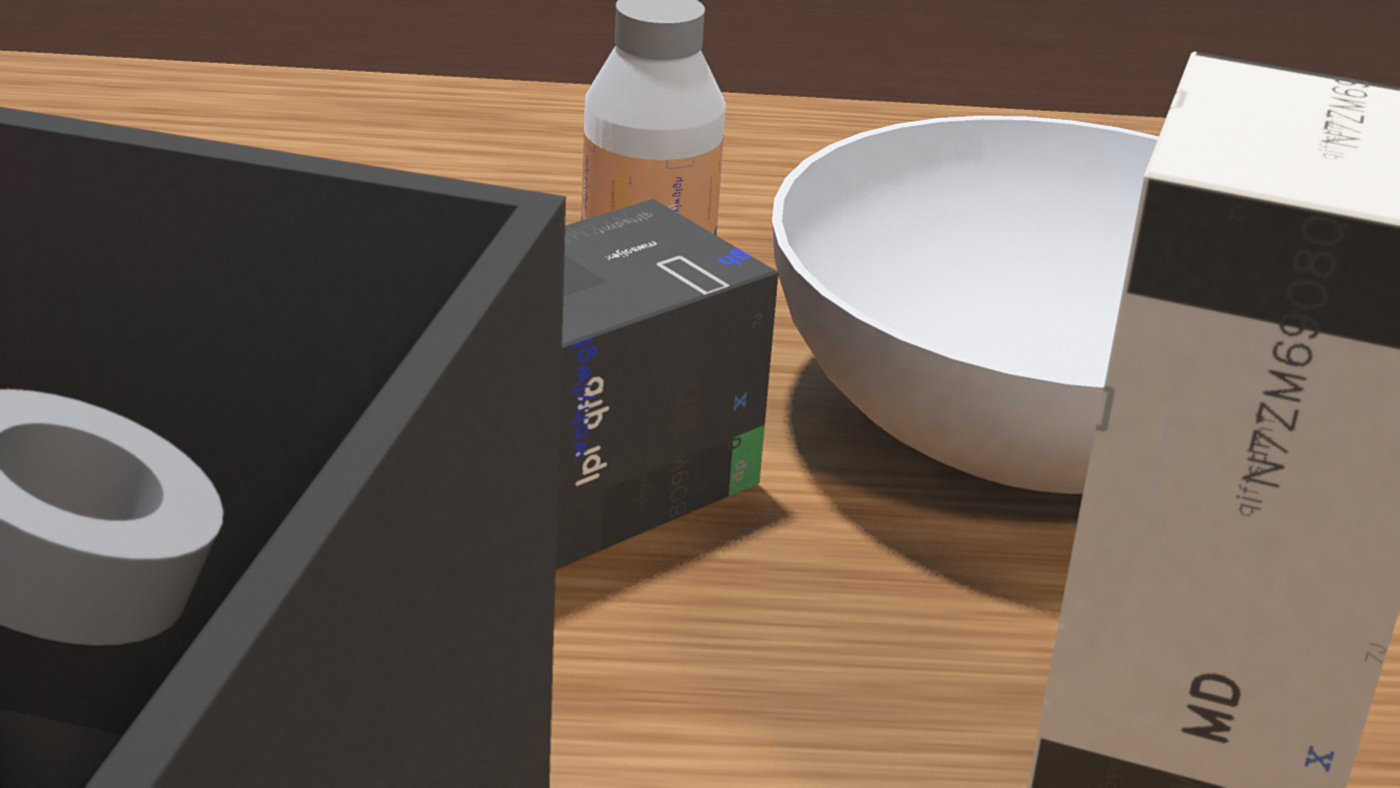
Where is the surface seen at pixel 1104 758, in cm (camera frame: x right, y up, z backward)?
(8.8, -7.9, -43.2)

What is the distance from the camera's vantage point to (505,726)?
17.24 inches

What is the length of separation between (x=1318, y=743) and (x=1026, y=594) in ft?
0.59

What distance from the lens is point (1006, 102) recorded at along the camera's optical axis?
2530 millimetres

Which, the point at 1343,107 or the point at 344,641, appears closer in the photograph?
the point at 344,641

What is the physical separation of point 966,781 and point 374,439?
0.24m

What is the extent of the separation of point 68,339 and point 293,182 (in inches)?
2.92

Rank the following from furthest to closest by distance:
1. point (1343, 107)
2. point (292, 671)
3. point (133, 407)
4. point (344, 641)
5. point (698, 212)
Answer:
1. point (698, 212)
2. point (133, 407)
3. point (1343, 107)
4. point (344, 641)
5. point (292, 671)

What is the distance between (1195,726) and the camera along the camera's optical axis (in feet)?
1.38

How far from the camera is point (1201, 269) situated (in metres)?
0.37

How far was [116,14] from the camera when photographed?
8.549 ft

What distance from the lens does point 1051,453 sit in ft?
1.90

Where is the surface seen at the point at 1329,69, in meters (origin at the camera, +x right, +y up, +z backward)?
(0.851, 0.439, -2.699)

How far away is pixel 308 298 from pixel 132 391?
54 mm

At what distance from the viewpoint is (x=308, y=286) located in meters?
0.43

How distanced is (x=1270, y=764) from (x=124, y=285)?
0.27 meters

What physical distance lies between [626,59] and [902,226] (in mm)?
119

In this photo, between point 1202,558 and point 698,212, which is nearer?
point 1202,558

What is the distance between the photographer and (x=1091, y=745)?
432 mm

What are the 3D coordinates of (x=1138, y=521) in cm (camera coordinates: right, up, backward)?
(8.8, -2.6, -40.1)

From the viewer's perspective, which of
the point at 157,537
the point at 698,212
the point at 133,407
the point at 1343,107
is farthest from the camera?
the point at 698,212

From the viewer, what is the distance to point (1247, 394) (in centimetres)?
38.0
